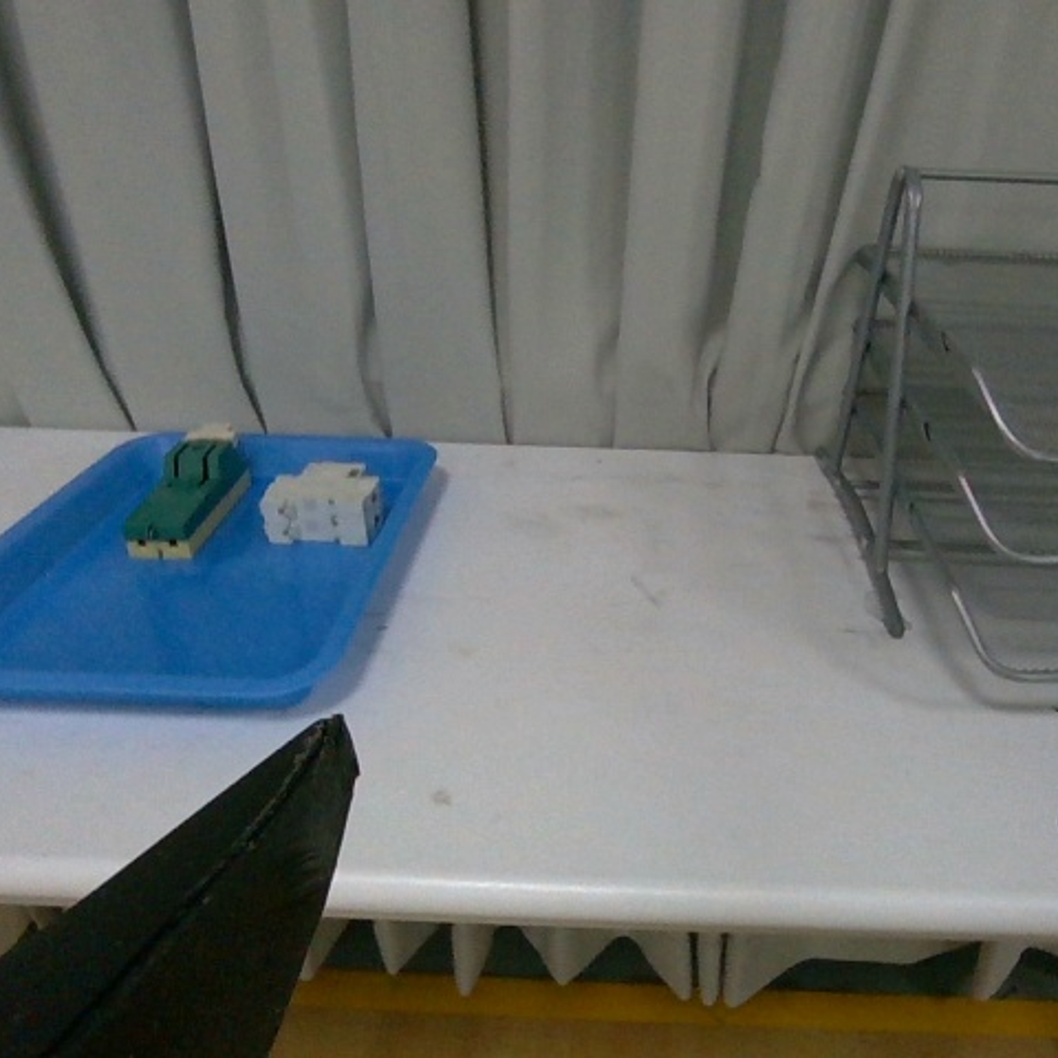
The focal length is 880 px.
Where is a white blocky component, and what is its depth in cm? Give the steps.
Position in the image: (325, 505)
Edge pixels: (263, 500), (382, 507)
Size in pixels = sqrt((382 - 263)**2 + (507 - 500)**2) = 119 px
True size ~ 8.3 cm
Depth = focal length * true size / size in pixels = 880 * 8.3 / 119 = 61.4 cm
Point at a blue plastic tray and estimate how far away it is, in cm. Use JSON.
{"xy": [69, 640], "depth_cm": 53.8}
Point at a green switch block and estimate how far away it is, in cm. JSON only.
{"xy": [188, 494], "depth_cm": 63.8}
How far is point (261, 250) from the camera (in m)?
0.693
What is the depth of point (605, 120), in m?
0.647
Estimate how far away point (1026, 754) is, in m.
0.471
